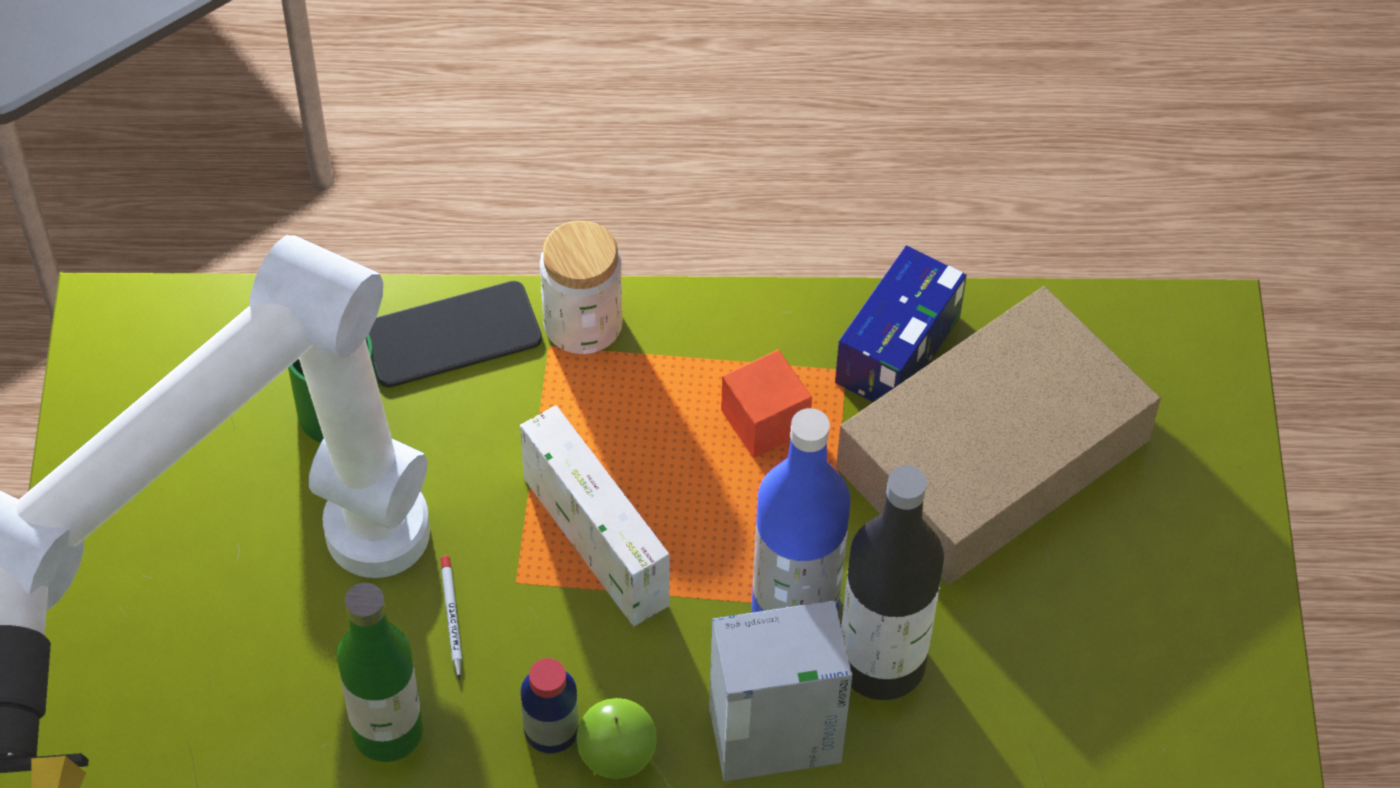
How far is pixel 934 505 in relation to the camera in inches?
98.86

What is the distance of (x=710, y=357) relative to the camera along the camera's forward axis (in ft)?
8.79

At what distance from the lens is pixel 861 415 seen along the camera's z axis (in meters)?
2.56

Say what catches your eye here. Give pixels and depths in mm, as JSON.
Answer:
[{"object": "jar", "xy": [581, 287], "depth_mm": 2586}, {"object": "pen", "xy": [451, 613], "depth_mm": 2521}]

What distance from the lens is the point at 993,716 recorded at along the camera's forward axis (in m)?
2.48

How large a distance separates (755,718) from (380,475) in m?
0.38

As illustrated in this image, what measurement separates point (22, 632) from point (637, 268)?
161.1cm

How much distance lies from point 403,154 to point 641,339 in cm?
113.9

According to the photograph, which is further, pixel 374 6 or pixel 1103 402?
pixel 374 6

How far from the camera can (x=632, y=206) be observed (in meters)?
3.71

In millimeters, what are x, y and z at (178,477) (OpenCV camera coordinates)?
(-466, 75, 2602)

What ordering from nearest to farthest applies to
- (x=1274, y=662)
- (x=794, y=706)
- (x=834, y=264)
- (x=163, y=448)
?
(x=163, y=448) < (x=794, y=706) < (x=1274, y=662) < (x=834, y=264)

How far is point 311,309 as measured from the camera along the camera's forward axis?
218.2 centimetres

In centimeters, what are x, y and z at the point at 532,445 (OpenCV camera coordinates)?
(-14.5, 4.5, 252.4)

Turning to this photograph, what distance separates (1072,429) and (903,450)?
0.15m

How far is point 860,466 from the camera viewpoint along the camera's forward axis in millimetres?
2567

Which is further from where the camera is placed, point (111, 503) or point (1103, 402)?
point (1103, 402)

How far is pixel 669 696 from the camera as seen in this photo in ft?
8.17
